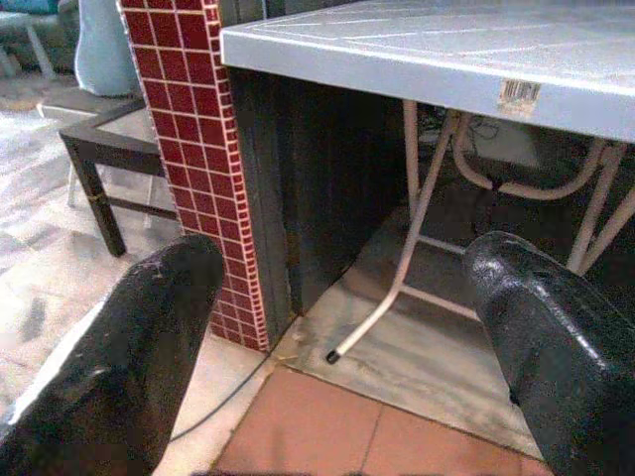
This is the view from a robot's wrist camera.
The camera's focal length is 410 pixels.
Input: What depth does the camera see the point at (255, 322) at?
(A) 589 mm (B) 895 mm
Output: B
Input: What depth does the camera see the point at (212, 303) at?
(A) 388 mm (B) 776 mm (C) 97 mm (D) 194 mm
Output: C
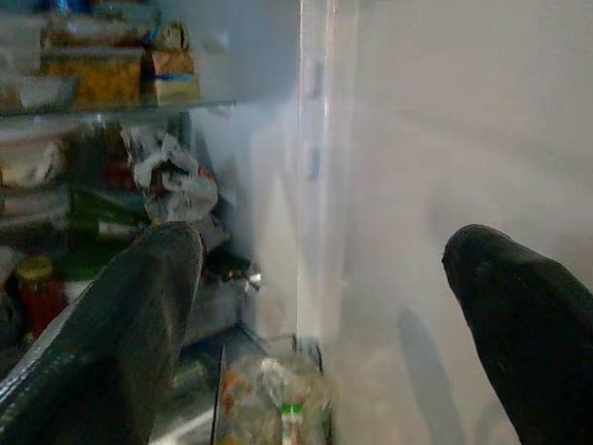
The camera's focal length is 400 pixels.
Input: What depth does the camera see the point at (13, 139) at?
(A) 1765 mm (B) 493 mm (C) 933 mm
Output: B
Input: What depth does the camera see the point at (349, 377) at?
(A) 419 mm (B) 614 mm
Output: A
